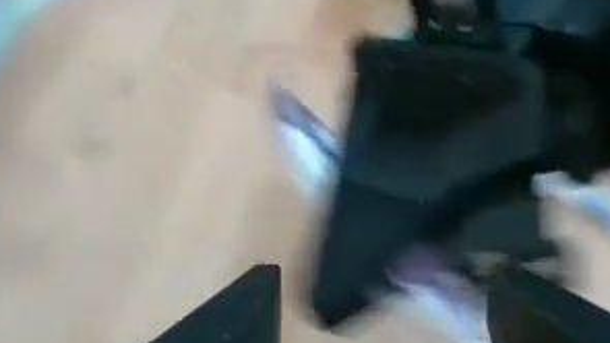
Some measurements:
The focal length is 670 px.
- Please identify which of the spot at x=245, y=110 and the spot at x=203, y=337 is nearest the camera.
- Between the spot at x=245, y=110 and the spot at x=203, y=337, the one more in the foreground is the spot at x=203, y=337.
- Check: the spot at x=377, y=168 nearer than 4 inches to camera? (Y/N)
- N
- camera to the spot at x=203, y=48 distance pls
- The spot at x=203, y=48 lies at roughly 18 inches from the camera.
- Distance from the spot at x=203, y=337 to the spot at x=367, y=310?
- Between the spot at x=367, y=310 and the spot at x=203, y=337, the distance is 4 inches.
- How far away from the viewer does the spot at x=482, y=104 sit?
- From where the picture was taken, the spot at x=482, y=104 is about 7 inches away.
- Is the gap between the camera and the spot at x=367, y=310 smaller than 10 inches? (Y/N)
- Y
- In the actual world, the spot at x=203, y=48 is how far from the spot at x=245, y=110?
- The distance separating the spot at x=203, y=48 and the spot at x=245, y=110 is roughly 2 inches.
